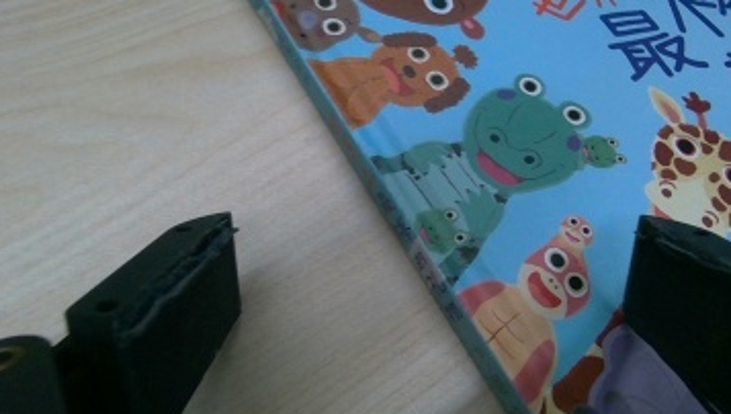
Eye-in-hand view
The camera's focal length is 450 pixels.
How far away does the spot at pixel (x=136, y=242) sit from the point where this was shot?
Around 109 millimeters.
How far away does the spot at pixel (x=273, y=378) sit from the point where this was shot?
Around 99 millimeters.
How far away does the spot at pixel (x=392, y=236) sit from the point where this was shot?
Around 115 millimeters.
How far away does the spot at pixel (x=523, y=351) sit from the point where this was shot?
Around 105 millimeters.
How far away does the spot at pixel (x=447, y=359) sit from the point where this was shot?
Around 103 millimeters.
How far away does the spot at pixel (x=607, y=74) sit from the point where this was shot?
Around 144 millimeters.
